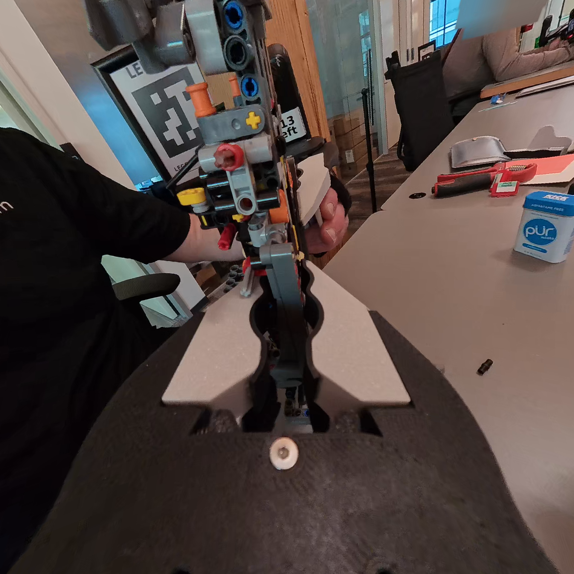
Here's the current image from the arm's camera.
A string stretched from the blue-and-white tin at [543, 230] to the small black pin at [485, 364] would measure nineteen centimetres.
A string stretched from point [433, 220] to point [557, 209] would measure nineteen centimetres.
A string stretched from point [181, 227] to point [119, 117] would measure two hundred ten centimetres.
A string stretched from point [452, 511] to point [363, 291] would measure thirty-two centimetres.
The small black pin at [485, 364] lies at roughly twenty-two centimetres from the camera.
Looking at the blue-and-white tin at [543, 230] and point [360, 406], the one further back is the blue-and-white tin at [543, 230].
